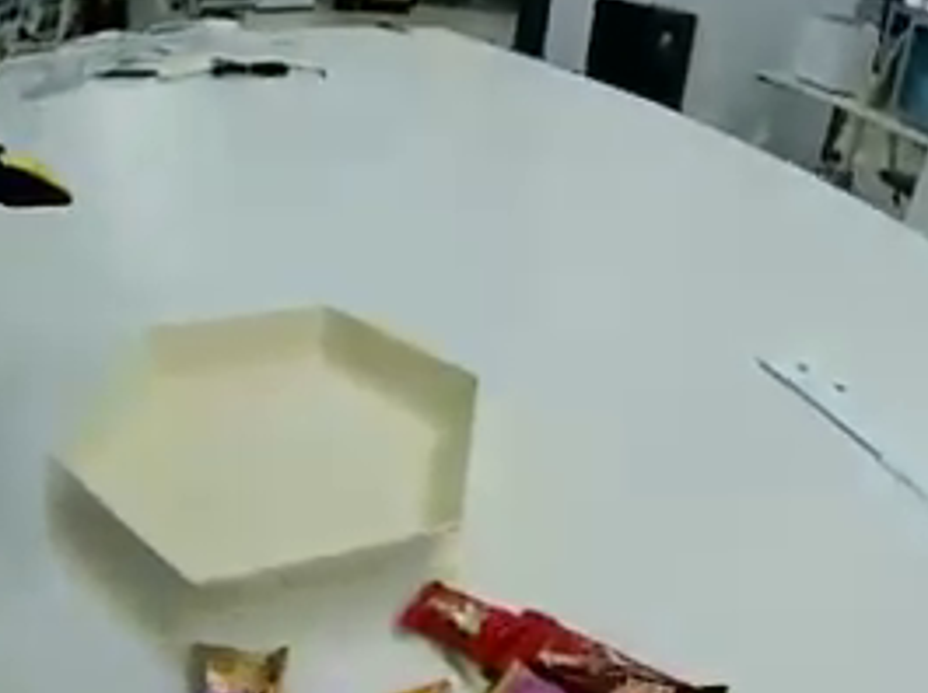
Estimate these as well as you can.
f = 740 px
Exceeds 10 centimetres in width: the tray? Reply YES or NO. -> YES
